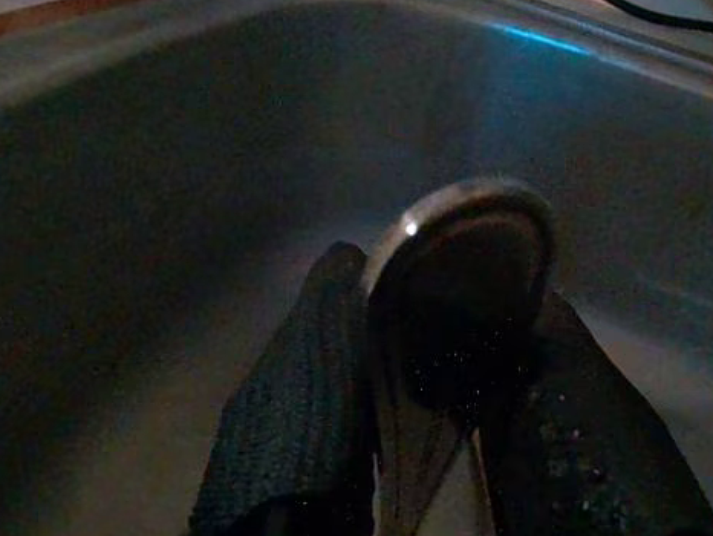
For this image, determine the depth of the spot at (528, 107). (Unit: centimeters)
31.7

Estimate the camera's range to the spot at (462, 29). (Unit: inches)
12.1

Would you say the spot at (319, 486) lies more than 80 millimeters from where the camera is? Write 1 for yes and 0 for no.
0

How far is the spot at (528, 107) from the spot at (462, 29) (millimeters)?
54

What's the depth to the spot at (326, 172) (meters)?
0.322

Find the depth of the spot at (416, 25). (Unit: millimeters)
306

